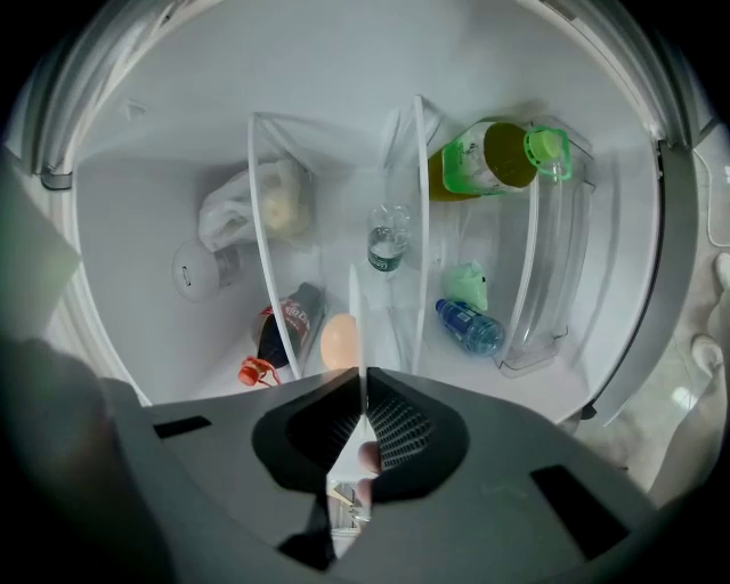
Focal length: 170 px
Prompt: How far is pixel (495, 175) from where the picture was taken? Answer in a sentence.
Response: Pixel (495, 175) sits about 15.6 cm away.

Prompt: Which is closer to the camera if you compare pixel (270, 230) and pixel (308, 278)? Answer in a sentence.
Response: Pixel (270, 230) is closer to the camera.

Prompt: Distance of the egg at (339, 339) from the lens? Tell me briefly.
Response: Close to 14.3 cm.

Prompt: Give the depth of pixel (477, 277) relative to the camera. Answer in a sentence.
Response: It's about 31.3 cm away.

Prompt: What's the distance from my viewpoint to pixel (504, 295)? Tell me briefly.
Response: Somewhere near 43.0 cm.

